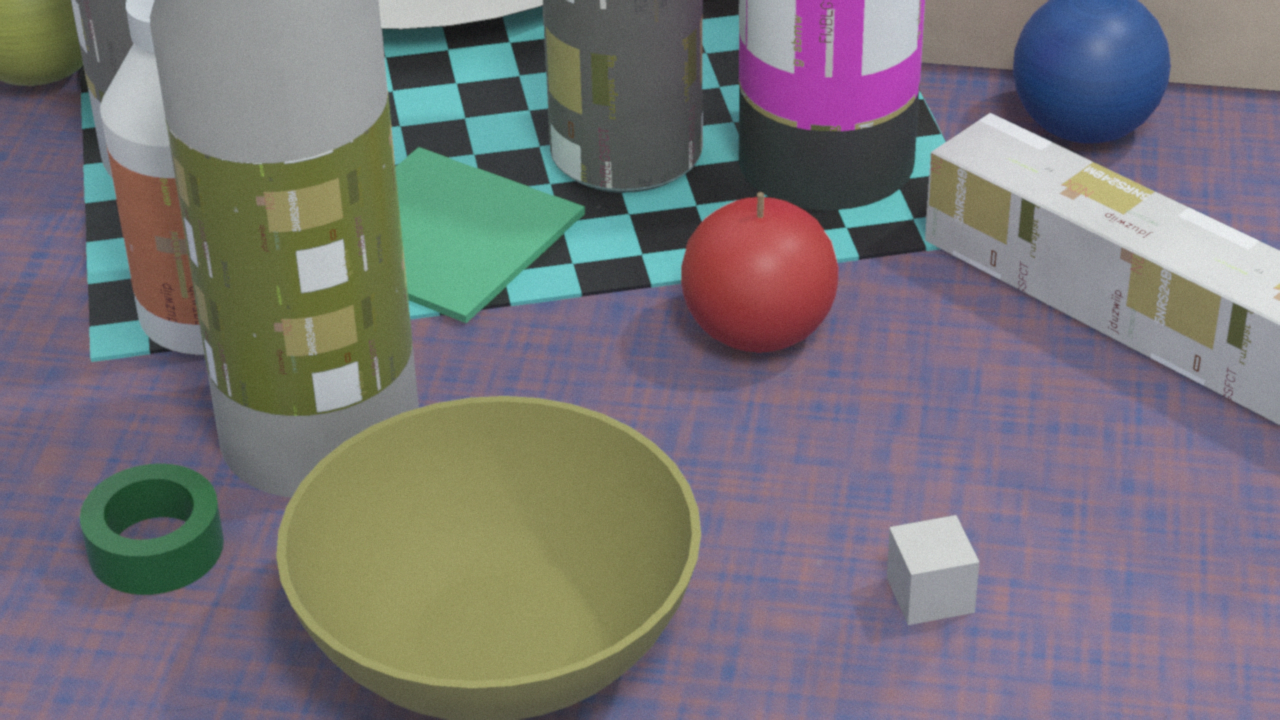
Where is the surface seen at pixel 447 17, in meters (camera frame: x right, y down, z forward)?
(-0.088, -0.157, 1.155)

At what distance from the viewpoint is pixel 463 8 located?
116.5 cm

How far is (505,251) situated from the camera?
3.399ft

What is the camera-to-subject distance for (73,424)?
96.6 cm

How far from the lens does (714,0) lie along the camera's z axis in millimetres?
1192

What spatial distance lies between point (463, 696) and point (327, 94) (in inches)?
7.92

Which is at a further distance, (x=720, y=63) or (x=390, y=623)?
(x=720, y=63)

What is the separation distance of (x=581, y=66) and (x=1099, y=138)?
22.5 centimetres

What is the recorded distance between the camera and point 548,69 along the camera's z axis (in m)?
1.06

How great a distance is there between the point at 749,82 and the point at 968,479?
0.687ft

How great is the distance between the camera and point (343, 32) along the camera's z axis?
822mm

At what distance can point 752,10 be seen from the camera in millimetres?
1021

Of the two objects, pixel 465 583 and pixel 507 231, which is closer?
pixel 465 583

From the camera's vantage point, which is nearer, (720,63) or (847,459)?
(847,459)

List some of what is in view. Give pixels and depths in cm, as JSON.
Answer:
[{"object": "block", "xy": [932, 570], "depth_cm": 86.0}]

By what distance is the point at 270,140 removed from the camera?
830 millimetres

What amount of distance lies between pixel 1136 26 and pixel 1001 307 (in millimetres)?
142

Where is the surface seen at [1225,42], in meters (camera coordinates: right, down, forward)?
(0.258, -0.140, 1.113)
